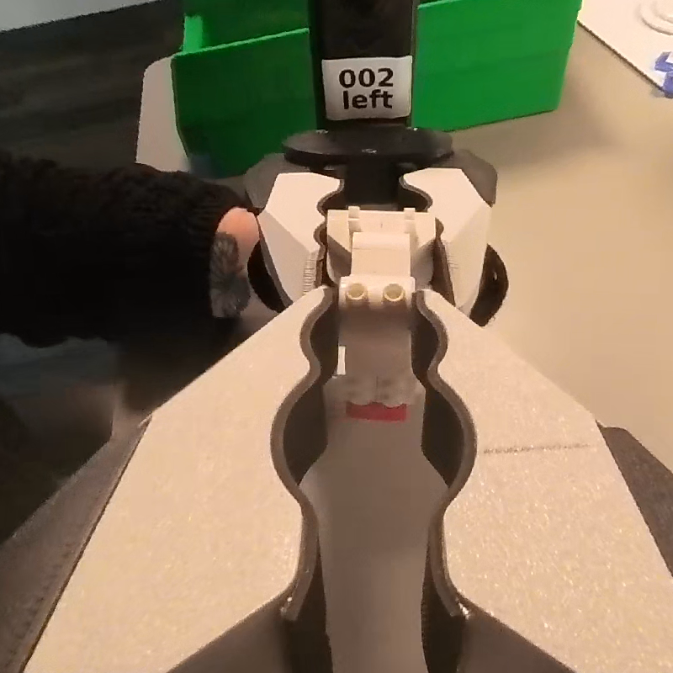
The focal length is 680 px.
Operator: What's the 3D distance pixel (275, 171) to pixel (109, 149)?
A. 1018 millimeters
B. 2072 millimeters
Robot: B.
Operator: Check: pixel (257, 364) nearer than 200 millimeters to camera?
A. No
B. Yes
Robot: B.
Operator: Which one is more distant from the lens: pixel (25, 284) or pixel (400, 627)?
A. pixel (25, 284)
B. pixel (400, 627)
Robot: A.
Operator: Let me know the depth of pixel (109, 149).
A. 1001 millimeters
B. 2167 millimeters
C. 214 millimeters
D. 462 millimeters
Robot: B.
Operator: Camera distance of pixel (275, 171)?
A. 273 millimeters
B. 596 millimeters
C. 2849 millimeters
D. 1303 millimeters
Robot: A.
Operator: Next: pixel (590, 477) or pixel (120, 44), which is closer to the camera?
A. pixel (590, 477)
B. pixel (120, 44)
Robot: A.
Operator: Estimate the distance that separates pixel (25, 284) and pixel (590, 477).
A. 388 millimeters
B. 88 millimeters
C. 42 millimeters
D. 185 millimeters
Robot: A.
